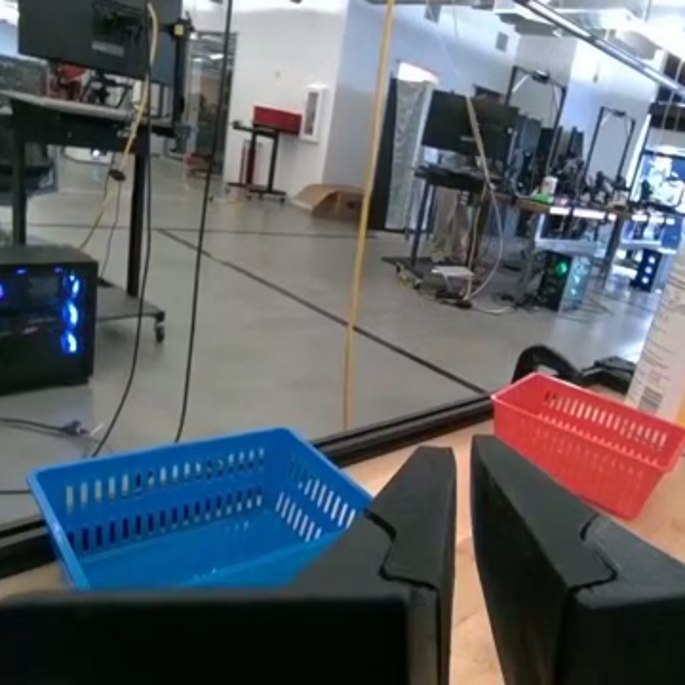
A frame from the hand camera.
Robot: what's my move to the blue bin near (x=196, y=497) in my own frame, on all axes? About 13.3 cm to the left, 15.4 cm down and 21.8 cm forward.
